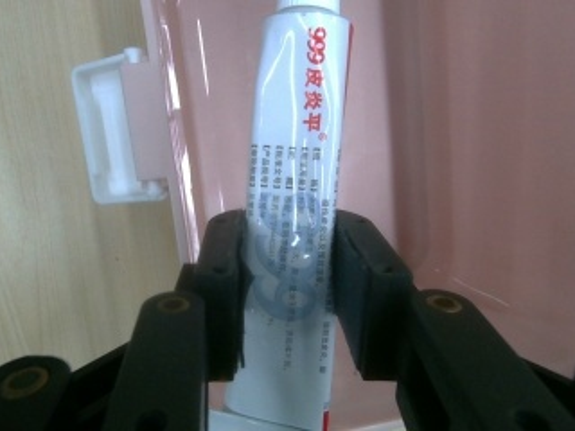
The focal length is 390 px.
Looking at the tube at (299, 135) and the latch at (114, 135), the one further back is the latch.
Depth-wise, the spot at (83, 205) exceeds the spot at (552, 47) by 6.3 centimetres.
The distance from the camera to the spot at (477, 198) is 21.1 centimetres.
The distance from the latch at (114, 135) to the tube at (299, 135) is 7.7 centimetres.
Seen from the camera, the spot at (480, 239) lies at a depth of 21.0 centimetres.
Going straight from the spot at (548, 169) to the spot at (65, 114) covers 24.1 centimetres.
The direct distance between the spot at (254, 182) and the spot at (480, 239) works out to 17.0 centimetres.
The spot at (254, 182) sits 7.8 centimetres from the camera.
